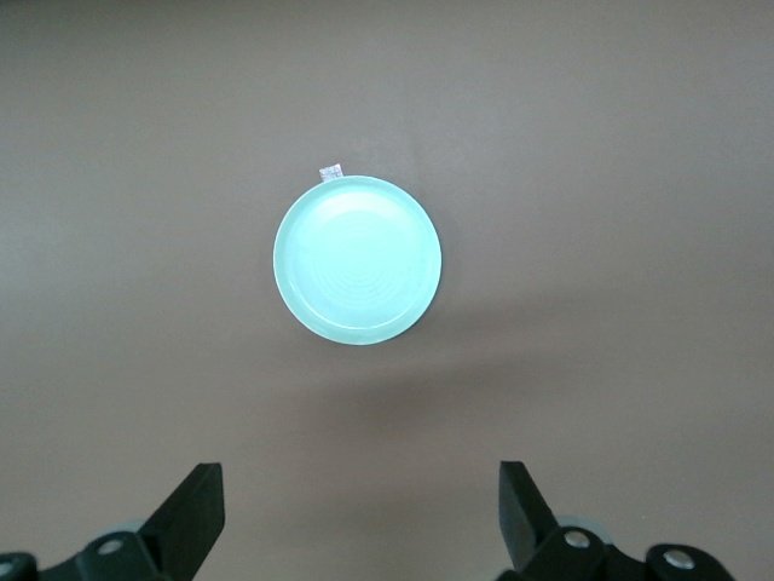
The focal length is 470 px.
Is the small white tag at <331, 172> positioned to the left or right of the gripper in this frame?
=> Left for the small white tag at <331, 172>.
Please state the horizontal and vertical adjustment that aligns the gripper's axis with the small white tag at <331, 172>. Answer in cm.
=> Shift 5.5 centimeters left and 16.6 centimeters up.
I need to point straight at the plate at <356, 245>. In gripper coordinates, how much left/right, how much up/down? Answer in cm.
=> The gripper should go 2.9 centimeters left and 8.7 centimeters up.
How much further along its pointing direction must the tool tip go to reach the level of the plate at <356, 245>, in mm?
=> 366 millimeters from the fingertips.
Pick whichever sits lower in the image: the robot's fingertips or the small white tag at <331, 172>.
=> In the image, the robot's fingertips appear lower than the small white tag at <331, 172>.
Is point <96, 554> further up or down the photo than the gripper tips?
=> Point <96, 554> is further down in the photo.
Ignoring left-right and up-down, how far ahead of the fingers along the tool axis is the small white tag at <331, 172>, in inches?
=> About 14.5 inches.
